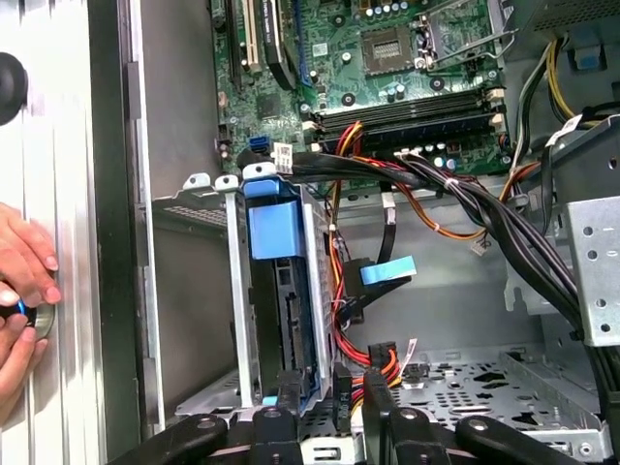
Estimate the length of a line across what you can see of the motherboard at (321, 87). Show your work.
True size ≈ 24.3 cm
Opposite edges: (218, 87), (502, 87)
Size in pixels = 502 - 218 = 284 px
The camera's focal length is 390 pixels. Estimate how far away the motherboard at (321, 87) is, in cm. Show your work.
Depth = focal length * true size / size in pixels = 390 * 24.3 / 284 = 33.4 cm
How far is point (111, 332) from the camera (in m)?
0.182
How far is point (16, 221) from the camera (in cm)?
38.6
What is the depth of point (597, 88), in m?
0.304
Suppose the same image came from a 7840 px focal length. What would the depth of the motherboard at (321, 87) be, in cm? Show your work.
Depth = focal length * true size / size in pixels = 7840 * 24.3 / 284 = 670.8 cm
